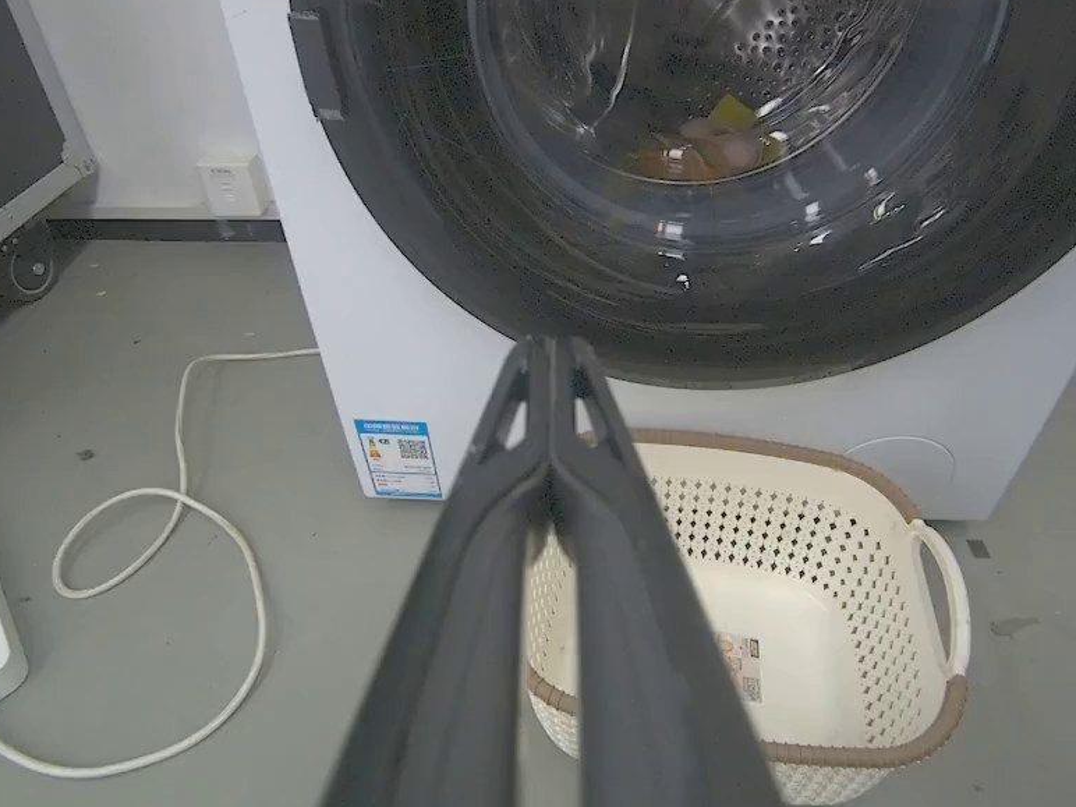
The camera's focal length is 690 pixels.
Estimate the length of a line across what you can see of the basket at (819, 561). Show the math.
Actual size ≈ 24.6 cm
Edge pixels: (771, 444), (904, 766)
Size in pixels = √((904 − 771)² + (766 − 444)²) = 348 px
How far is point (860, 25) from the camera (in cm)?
42.0
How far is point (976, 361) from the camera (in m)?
0.53
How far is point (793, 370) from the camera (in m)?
0.49
